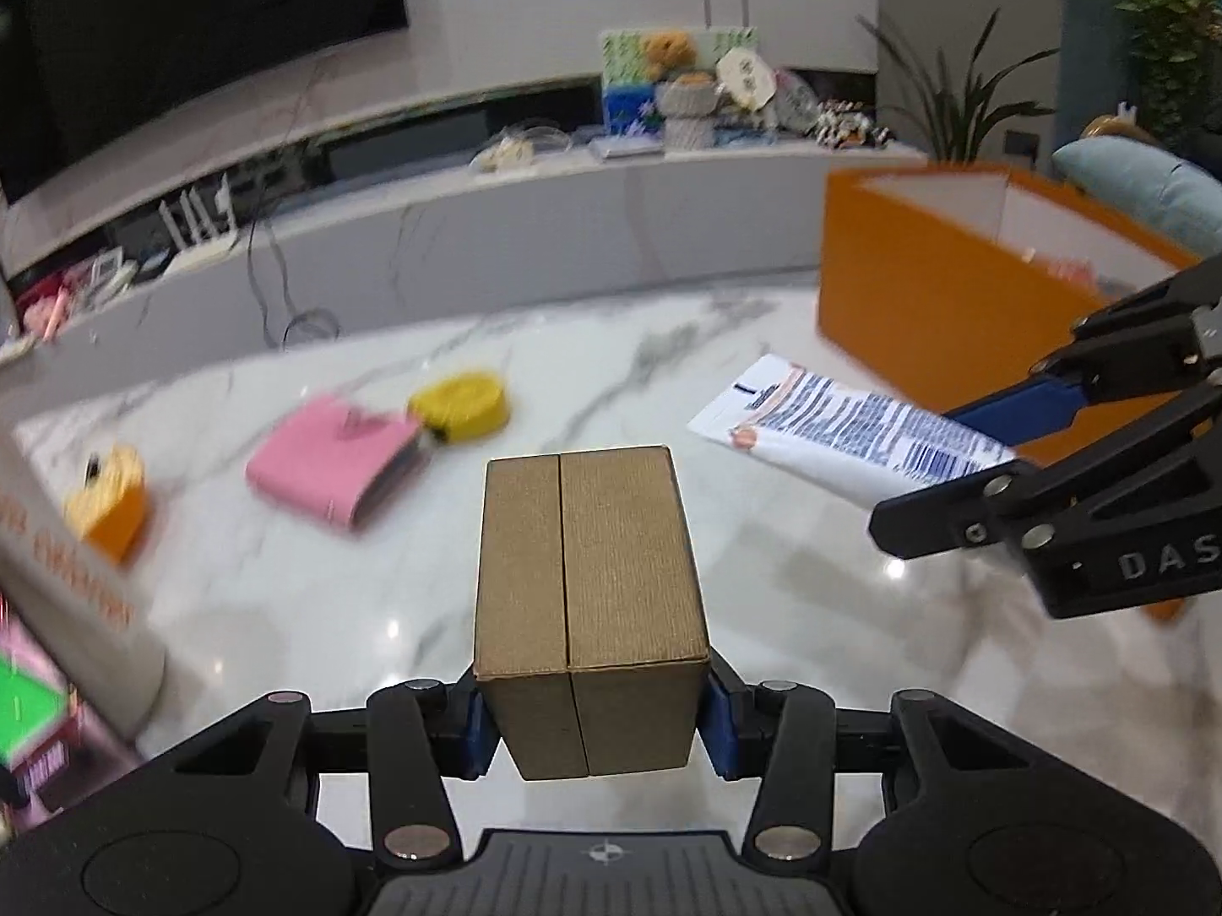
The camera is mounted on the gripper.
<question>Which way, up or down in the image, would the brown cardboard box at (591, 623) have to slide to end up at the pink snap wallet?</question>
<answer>Up</answer>
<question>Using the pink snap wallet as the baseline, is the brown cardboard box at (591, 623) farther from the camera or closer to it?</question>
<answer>Closer</answer>
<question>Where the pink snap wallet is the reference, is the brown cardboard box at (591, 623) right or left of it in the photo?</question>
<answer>Right</answer>
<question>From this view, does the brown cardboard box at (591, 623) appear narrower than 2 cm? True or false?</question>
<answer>False</answer>
